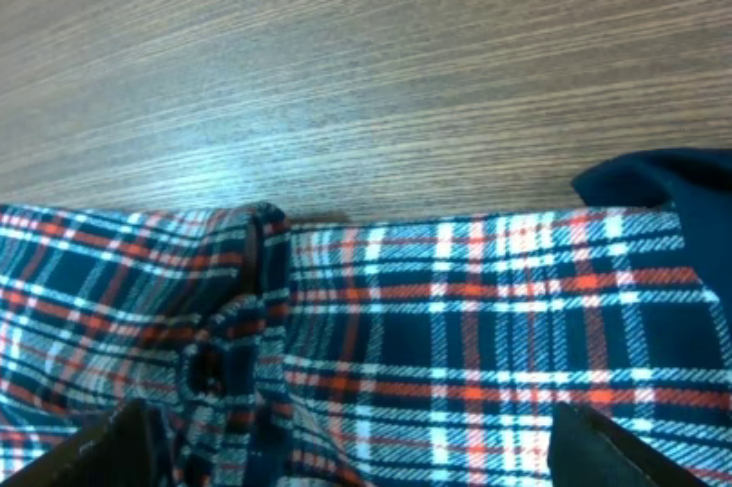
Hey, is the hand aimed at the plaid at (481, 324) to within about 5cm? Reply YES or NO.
NO.
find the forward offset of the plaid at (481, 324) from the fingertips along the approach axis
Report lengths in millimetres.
About 98mm.
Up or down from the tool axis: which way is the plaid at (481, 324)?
Down.
